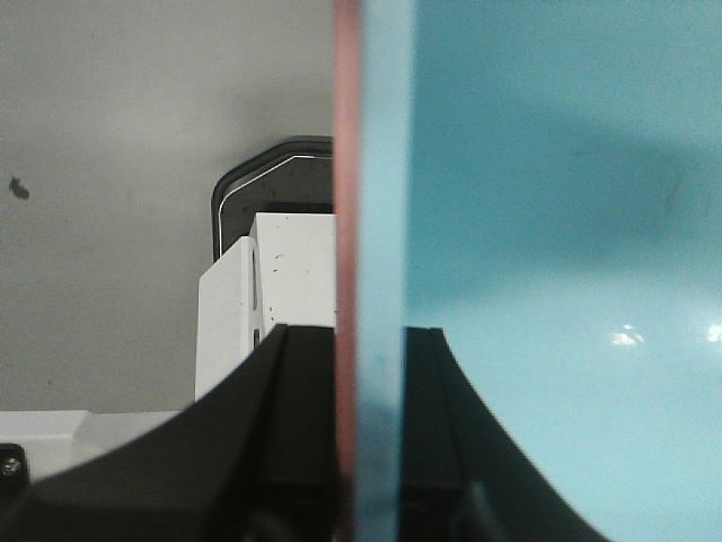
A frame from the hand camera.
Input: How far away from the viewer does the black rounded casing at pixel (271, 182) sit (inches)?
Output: The black rounded casing at pixel (271, 182) appears at a camera distance of 36.9 in.
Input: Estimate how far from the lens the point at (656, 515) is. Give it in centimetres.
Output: The point at (656, 515) sits 19.1 cm from the camera.
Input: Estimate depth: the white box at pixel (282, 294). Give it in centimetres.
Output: From the viewpoint of this photo, the white box at pixel (282, 294) is 83.1 cm away.
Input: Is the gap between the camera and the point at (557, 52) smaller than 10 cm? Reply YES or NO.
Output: NO
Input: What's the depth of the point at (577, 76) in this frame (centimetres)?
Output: The camera sees the point at (577, 76) at a depth of 17.0 cm.
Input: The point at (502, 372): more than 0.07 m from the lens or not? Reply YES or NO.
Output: YES
